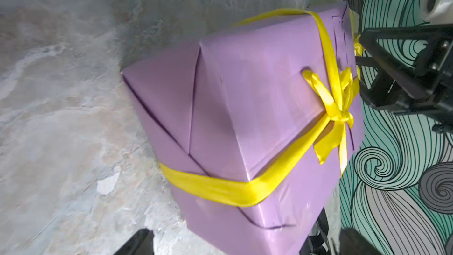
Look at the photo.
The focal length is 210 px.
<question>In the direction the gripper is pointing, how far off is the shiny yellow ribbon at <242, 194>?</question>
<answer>About 36 millimeters, forward only.</answer>
